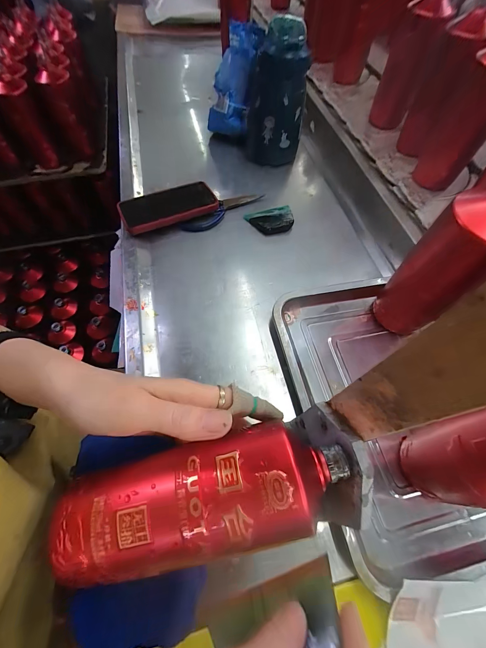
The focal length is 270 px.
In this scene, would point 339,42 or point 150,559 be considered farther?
point 339,42

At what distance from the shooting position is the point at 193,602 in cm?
21.4

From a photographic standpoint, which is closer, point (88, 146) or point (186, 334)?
point (186, 334)

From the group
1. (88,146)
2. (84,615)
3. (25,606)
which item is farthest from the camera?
(88,146)

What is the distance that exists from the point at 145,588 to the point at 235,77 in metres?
0.836

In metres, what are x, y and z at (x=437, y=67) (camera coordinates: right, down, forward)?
(0.359, -0.474, 0.534)

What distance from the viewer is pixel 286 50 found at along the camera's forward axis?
496 mm

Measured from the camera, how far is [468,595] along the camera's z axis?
24.4cm

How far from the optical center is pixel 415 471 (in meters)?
0.299

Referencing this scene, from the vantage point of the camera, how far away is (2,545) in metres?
0.170

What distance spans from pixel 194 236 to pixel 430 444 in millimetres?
444

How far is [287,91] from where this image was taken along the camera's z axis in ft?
1.689

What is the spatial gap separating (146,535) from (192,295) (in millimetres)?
308

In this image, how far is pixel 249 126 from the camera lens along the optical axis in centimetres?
61.8

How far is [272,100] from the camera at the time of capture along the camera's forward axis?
0.534 metres

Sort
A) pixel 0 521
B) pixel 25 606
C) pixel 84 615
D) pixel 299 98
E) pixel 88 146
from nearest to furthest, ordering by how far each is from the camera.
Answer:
pixel 0 521
pixel 84 615
pixel 25 606
pixel 299 98
pixel 88 146

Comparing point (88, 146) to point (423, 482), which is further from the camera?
point (88, 146)

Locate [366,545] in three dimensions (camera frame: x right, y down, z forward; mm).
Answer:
(123, 223, 269)

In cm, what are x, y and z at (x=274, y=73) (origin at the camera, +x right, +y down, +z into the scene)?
(5.6, -45.9, 52.1)

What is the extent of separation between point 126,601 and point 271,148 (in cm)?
73.1

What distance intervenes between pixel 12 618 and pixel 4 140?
1.031 m

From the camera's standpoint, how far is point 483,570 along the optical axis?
25.4cm

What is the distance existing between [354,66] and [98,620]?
1.348 m
